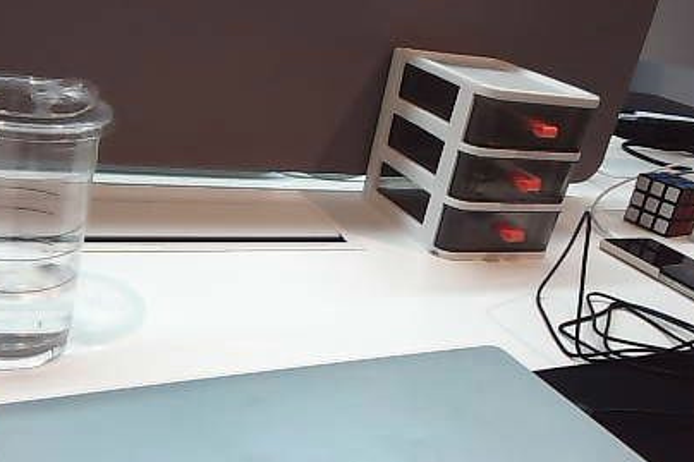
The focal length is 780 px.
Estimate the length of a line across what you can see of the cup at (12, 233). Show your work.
Physical size ≈ 15.9 cm
Endpoints: (12, 76), (12, 368)
Size in the image = 368 - 76 = 292 px
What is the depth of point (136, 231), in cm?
64.6
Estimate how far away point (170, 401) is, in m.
0.398
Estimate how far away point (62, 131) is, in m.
0.377
